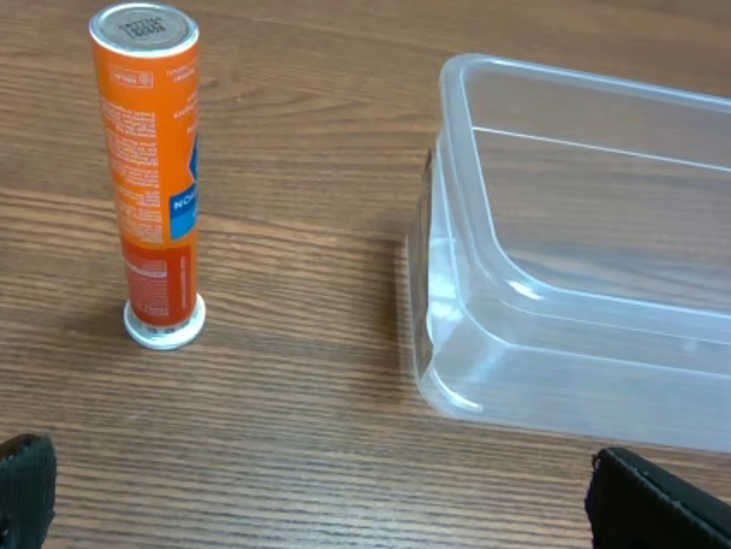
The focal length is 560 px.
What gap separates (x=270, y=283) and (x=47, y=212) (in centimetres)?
11.6

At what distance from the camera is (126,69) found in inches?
5.26

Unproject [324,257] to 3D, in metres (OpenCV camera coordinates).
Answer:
(-0.022, -0.009, 0.284)

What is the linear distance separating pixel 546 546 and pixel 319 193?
0.200 meters

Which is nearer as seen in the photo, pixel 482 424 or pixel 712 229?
pixel 482 424

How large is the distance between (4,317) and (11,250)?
38 millimetres

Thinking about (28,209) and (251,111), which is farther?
(251,111)

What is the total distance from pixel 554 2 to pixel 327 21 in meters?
0.250

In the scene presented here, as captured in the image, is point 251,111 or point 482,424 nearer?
point 482,424

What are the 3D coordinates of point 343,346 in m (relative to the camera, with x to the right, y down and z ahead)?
(-0.011, 0.033, 0.253)

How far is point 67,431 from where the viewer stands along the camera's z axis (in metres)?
0.202

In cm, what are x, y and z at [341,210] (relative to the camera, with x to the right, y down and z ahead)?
(-1.4, -3.5, 30.8)

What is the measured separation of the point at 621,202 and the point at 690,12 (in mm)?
430

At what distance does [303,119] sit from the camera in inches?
13.86

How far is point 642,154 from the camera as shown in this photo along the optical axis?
273mm

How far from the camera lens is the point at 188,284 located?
214mm

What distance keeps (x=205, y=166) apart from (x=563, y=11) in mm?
413

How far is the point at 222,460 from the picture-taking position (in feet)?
0.686

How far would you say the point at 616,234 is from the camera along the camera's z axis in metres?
0.321

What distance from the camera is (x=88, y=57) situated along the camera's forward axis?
345 millimetres

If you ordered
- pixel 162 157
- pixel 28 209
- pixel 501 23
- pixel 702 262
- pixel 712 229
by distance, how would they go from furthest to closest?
pixel 501 23 → pixel 702 262 → pixel 712 229 → pixel 28 209 → pixel 162 157

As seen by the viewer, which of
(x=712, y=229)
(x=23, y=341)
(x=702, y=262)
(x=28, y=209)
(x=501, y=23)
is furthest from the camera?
(x=501, y=23)

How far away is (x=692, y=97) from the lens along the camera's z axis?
0.825 feet
